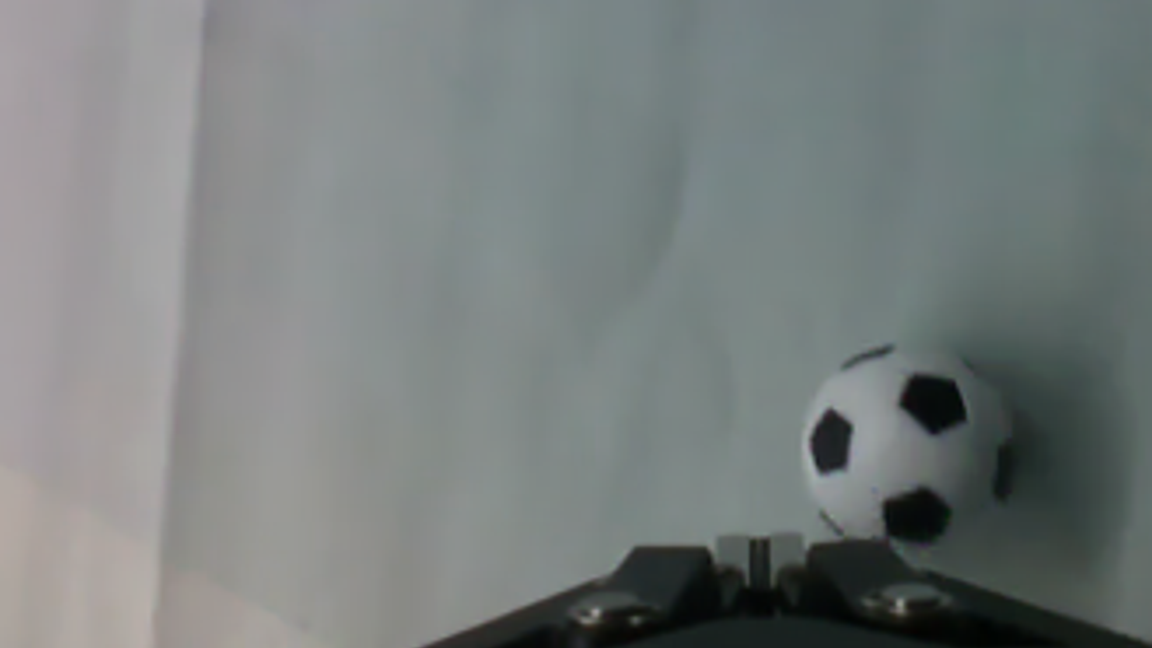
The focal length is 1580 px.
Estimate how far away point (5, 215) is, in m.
0.320
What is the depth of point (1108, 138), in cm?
27.4
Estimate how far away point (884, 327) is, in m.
0.282
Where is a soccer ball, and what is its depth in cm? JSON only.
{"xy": [905, 439], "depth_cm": 25.7}
